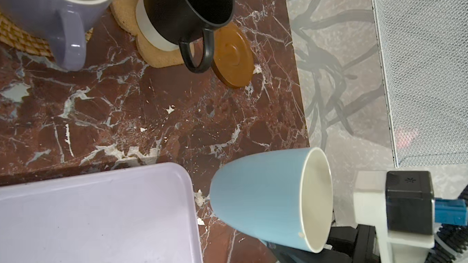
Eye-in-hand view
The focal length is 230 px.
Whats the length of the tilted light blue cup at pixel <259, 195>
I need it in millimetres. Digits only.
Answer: 124
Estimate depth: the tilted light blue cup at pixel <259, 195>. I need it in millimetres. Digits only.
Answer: 196
